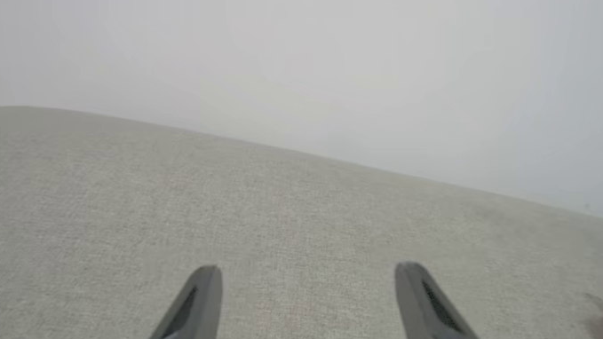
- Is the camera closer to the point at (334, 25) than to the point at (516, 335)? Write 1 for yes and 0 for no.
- 0
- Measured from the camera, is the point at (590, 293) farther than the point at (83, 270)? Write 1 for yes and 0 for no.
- 1
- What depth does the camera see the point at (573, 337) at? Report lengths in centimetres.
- 29.7 centimeters
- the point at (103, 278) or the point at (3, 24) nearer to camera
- the point at (103, 278)
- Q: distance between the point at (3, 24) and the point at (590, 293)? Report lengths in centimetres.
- 75.6 centimeters
